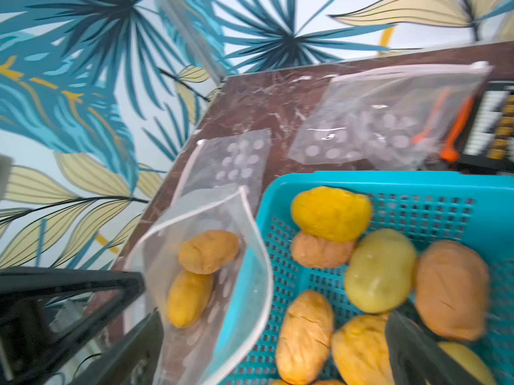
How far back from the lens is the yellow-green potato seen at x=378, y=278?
Depth: 237 mm.
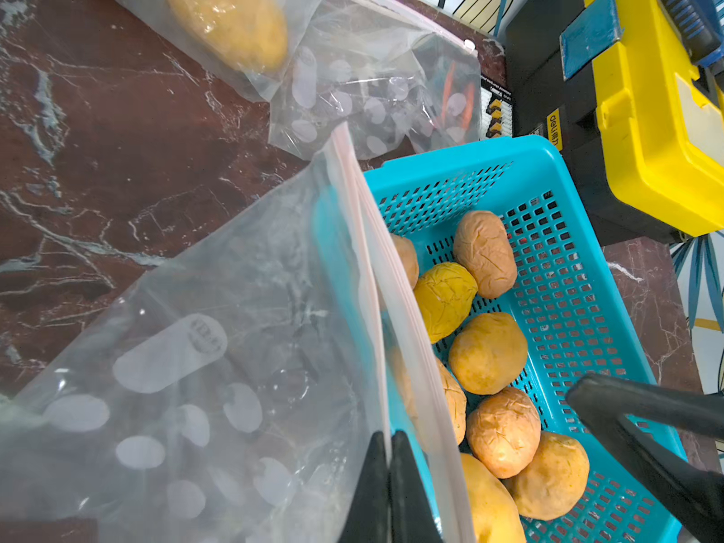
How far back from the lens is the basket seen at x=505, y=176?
Depth: 310 mm.
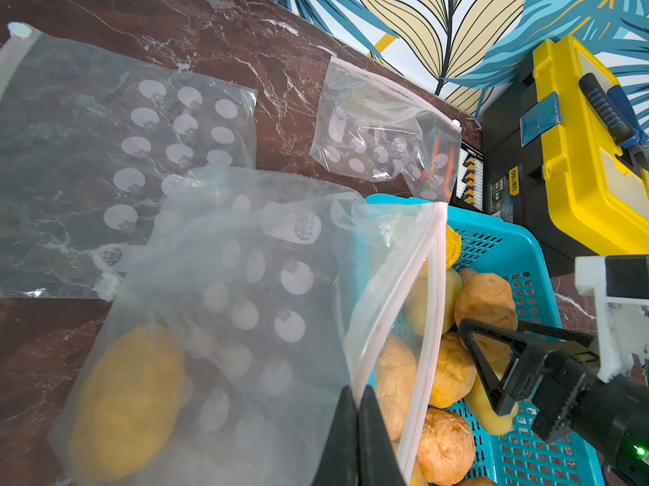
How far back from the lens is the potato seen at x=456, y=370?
Depth: 293 mm.
